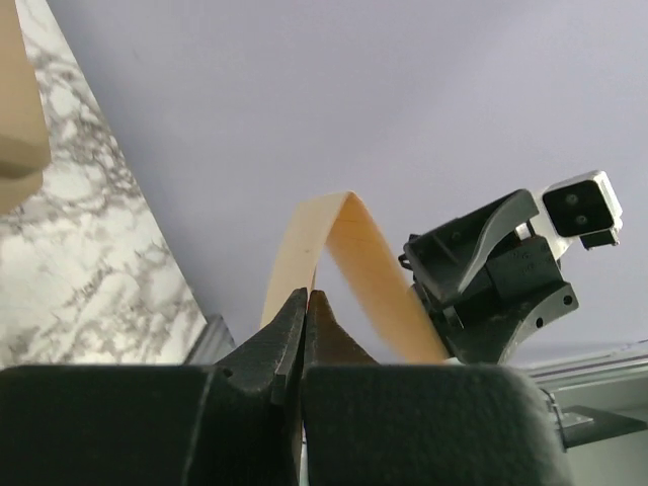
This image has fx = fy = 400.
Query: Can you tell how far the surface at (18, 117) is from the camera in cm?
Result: 21
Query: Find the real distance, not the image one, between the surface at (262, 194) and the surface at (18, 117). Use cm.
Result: 49
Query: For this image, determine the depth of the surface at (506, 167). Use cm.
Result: 64
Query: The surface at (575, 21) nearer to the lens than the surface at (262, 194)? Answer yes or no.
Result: Yes
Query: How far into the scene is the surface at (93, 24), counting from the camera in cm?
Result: 60
